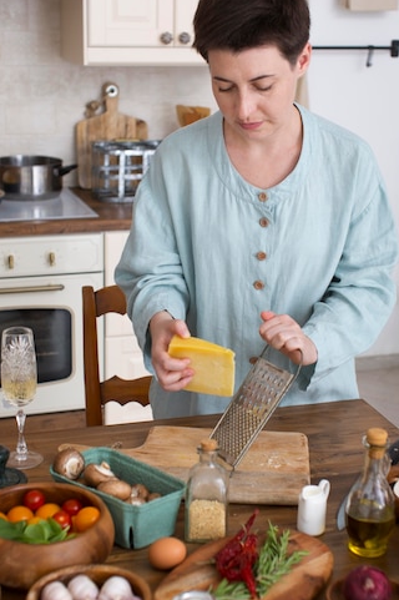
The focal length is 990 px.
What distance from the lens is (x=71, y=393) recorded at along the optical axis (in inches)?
148

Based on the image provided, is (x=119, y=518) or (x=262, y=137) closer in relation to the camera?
(x=119, y=518)

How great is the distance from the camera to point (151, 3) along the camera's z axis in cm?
364

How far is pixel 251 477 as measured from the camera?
5.56 ft

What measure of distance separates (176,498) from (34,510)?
220 millimetres

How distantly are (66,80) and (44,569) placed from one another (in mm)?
3000

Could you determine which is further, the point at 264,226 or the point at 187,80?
the point at 187,80

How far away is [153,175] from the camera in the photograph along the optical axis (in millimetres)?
2145

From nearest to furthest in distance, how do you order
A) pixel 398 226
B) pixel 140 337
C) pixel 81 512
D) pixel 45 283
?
pixel 81 512 → pixel 140 337 → pixel 45 283 → pixel 398 226

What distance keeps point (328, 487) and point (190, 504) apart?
0.80 ft

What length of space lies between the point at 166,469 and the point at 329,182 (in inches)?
28.4

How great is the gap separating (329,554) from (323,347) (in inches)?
20.9

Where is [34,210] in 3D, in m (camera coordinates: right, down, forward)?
(-0.62, -0.34, 3.69)

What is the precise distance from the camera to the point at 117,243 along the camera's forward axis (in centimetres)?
361

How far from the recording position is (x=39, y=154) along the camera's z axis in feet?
13.5

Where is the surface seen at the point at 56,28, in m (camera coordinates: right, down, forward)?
(-0.58, -1.10, 4.00)

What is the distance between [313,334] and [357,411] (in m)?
0.26

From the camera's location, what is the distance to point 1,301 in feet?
11.7

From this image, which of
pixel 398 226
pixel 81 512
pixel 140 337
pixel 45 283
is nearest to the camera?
pixel 81 512

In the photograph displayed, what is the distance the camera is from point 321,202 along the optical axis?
81.0 inches

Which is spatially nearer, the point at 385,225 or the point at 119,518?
the point at 119,518

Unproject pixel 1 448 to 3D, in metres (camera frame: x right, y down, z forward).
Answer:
(-0.32, 0.24, 1.62)

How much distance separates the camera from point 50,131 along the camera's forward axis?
4.09 meters
